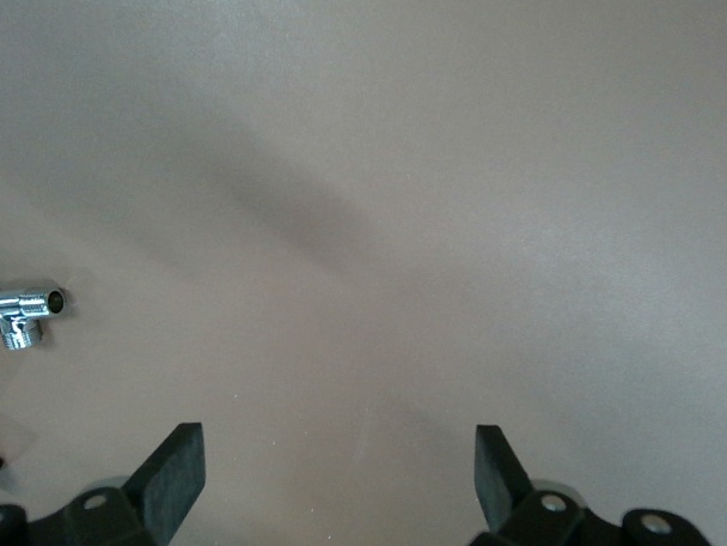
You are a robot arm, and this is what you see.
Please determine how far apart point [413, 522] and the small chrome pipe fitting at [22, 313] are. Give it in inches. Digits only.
11.4
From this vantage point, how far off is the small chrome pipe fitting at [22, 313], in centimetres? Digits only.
28.3
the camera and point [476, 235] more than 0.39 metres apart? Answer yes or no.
no
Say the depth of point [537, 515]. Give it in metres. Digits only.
0.100
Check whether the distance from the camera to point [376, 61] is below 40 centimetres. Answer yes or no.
yes
